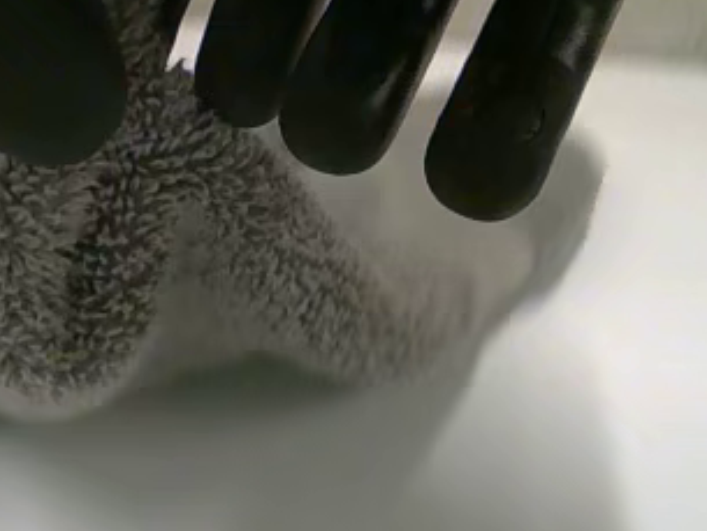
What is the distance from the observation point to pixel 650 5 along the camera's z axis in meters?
0.62

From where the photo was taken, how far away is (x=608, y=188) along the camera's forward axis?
0.51 m

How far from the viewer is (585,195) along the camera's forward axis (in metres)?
0.51

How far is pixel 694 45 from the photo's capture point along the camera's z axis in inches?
24.96
